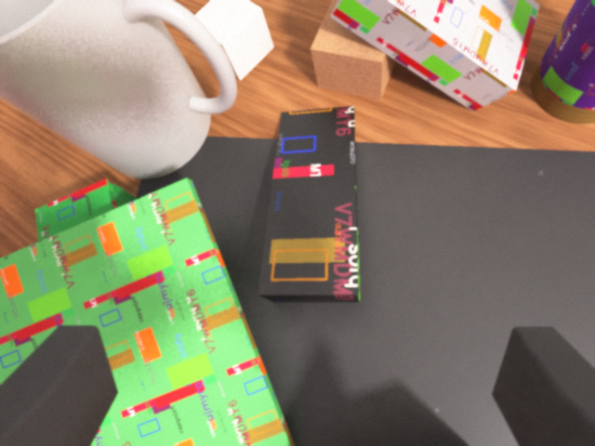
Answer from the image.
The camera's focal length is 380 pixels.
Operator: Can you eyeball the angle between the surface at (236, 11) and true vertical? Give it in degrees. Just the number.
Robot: 90
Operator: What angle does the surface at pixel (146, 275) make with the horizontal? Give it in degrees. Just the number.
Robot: 15
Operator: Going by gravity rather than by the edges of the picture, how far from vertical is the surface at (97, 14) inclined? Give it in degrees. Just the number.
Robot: 1
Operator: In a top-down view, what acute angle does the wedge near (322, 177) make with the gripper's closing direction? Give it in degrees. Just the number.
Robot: 89
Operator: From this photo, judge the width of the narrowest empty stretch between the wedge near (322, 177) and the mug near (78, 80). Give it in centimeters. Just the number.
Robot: 3.7
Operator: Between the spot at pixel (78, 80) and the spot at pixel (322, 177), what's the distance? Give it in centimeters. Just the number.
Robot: 13.7
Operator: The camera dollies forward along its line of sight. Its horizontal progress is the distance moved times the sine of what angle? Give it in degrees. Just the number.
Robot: 21
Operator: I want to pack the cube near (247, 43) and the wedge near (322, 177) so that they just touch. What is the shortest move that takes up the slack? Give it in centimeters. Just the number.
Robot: 4.6
